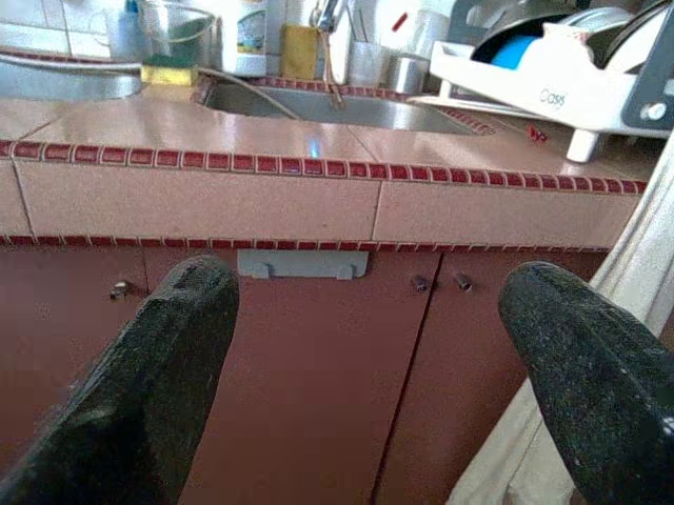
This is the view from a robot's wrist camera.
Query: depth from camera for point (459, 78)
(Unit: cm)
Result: 69.1 centimetres
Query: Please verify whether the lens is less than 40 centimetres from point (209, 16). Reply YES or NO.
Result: NO
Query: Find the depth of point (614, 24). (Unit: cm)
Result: 54.6 centimetres
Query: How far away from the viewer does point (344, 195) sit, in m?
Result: 0.366 metres
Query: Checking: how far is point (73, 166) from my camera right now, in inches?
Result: 12.3 inches
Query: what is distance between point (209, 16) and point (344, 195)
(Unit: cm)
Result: 51.1 centimetres
